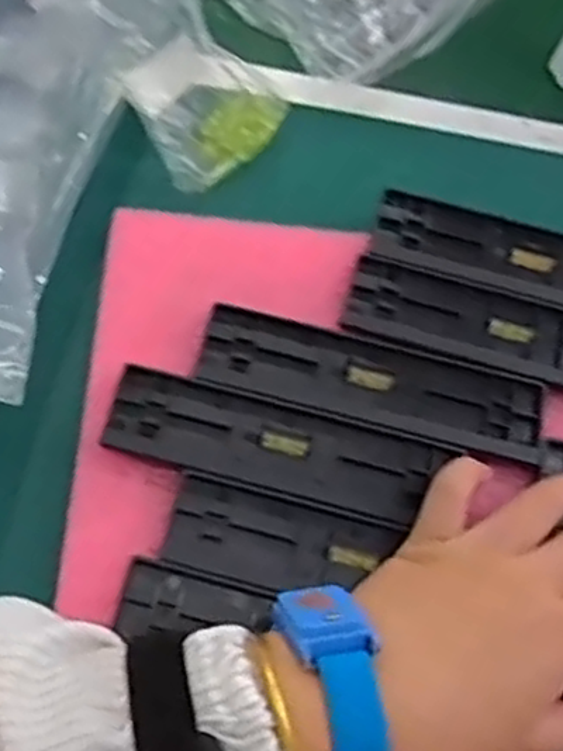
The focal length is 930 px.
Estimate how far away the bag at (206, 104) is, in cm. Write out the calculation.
Endpoints: (167, 43), (250, 161)
Physical span ~ 7.8 cm
Span in pixels = sqrt((250 - 167)**2 + (161 - 43)**2) = 144 px
Depth = focal length * physical span / span in pixels = 930 * 7.8 / 144 = 50.4 cm
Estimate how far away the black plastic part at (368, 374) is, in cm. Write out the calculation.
Endpoints: (204, 340), (540, 425)
Physical span ~ 16.1 cm
Span in pixels = sqrt((540 - 204)**2 + (425 - 340)**2) = 347 px
Depth = focal length * physical span / span in pixels = 930 * 16.1 / 347 = 43.1 cm
